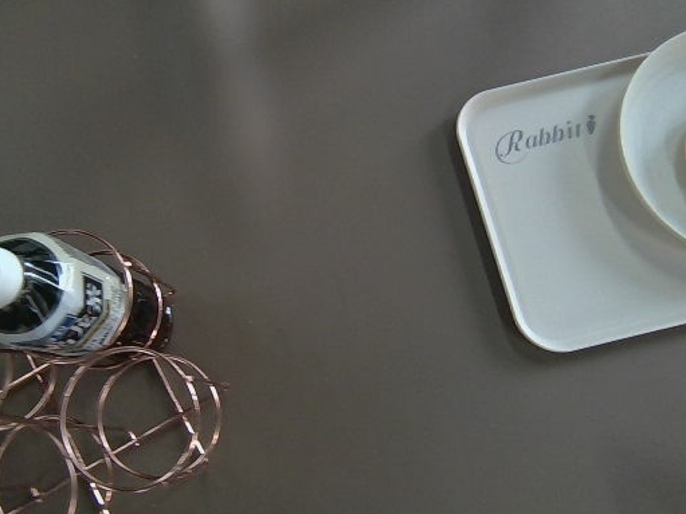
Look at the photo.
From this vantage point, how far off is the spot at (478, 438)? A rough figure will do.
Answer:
I'd estimate 46 centimeters.
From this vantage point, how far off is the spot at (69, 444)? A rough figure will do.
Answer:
I'd estimate 46 centimeters.
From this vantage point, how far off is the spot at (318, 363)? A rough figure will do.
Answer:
I'd estimate 48 centimeters.
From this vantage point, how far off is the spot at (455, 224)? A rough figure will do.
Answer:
I'd estimate 50 centimeters.
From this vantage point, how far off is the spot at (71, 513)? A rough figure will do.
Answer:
I'd estimate 45 centimeters.
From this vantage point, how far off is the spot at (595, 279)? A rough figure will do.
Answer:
I'd estimate 49 centimeters.
